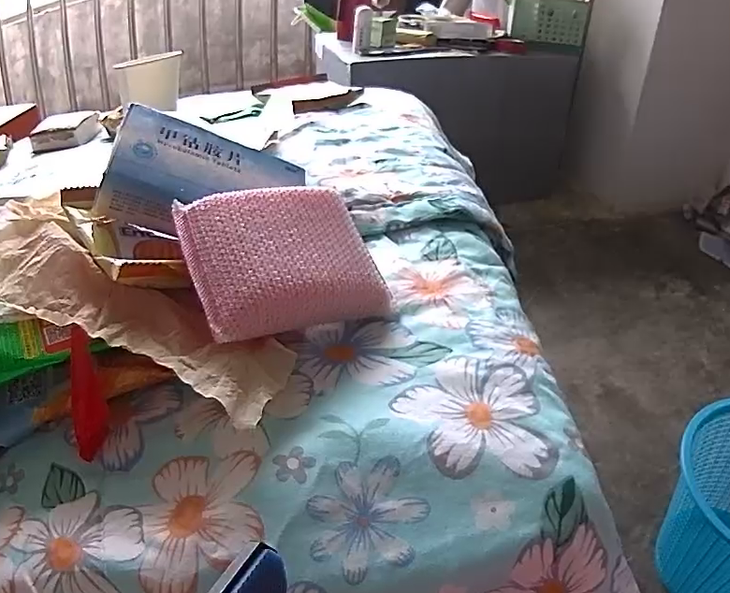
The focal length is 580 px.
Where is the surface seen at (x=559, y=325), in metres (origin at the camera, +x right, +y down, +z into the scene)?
(0.364, 0.050, 1.030)

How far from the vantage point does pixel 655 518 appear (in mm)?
683

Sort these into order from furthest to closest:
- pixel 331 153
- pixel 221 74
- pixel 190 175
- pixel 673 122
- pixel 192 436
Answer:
1. pixel 221 74
2. pixel 673 122
3. pixel 331 153
4. pixel 190 175
5. pixel 192 436

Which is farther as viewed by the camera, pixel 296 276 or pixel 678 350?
pixel 678 350

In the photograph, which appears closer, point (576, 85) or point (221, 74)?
point (576, 85)

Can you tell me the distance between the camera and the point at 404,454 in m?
0.223

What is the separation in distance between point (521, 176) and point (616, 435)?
0.766 metres

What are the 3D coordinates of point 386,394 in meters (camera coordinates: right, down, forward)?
(0.009, 0.043, 0.252)

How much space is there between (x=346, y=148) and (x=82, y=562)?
367 millimetres

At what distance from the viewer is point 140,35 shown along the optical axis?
1.998 meters

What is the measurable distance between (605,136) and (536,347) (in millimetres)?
1237

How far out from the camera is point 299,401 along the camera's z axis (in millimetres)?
252

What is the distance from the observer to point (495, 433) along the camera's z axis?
0.763 ft

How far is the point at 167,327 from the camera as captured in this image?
10.01 inches

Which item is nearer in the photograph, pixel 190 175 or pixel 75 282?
pixel 75 282

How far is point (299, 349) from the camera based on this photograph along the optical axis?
0.937ft

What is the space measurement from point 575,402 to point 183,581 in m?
0.797

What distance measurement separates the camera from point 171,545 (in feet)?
0.653

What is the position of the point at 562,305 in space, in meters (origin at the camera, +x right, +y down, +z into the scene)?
(0.387, 0.013, 1.081)

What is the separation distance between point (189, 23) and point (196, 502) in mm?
2263

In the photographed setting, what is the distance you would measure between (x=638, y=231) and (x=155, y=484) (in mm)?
1362

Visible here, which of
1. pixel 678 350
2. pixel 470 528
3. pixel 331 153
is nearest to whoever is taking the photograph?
pixel 470 528

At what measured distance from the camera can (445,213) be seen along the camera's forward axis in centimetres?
38.0
